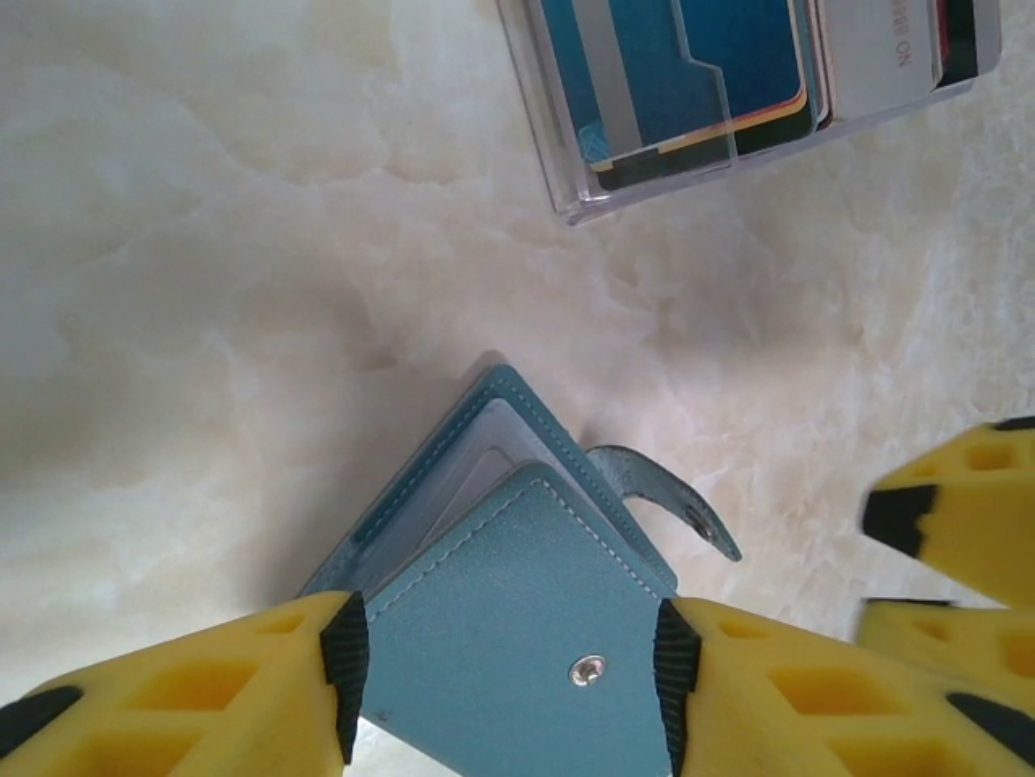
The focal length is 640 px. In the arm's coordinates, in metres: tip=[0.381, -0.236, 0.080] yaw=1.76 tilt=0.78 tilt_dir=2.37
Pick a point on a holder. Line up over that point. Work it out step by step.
Holder: at (518, 622)
Where the gripper would land: (404, 573)
Gap right in the picture ~ 0.023 m
Gap up in the picture ~ -0.014 m
Picture right, in the arm's axes = (cos(yaw), sin(yaw)) = (cos(1.76), sin(1.76)) = (-0.188, 0.982)
Picture up, in the arm's axes = (-sin(yaw), cos(yaw)) = (-0.982, -0.188)
Move = gap right * picture right + gap up * picture up = 0.023 * (-0.188, 0.982) + (-0.014) * (-0.982, -0.188) = (0.009, 0.025) m
Goal = tip + move = (0.381, -0.236) + (0.009, 0.025) = (0.390, -0.211) m
Distance to move = sqrt(0.009**2 + 0.025**2) = 0.027 m
Lined up already (within 0.02 m)? 0.027 >= 0.02, so no
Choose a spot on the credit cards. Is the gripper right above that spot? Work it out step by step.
Credit cards: at (696, 67)
Where the gripper would land: (404, 573)
Gap right in the picture ~ 0.069 m
Gap up in the picture ~ 0.108 m
Picture right, in the arm's axes = (cos(yaw), sin(yaw)) = (cos(1.76), sin(1.76)) = (-0.188, 0.982)
Picture up, in the arm's axes = (-sin(yaw), cos(yaw)) = (-0.982, -0.188)
Move = gap right * picture right + gap up * picture up = 0.069 * (-0.188, 0.982) + 0.108 * (-0.982, -0.188) = (-0.119, 0.047) m
Goal = tip + move = (0.381, -0.236) + (-0.119, 0.047) = (0.262, -0.189) m
Distance to move = sqrt((-0.119)**2 + 0.047**2) = 0.128 m
Lined up (within 0.02 m)? 0.128 >= 0.02, so no
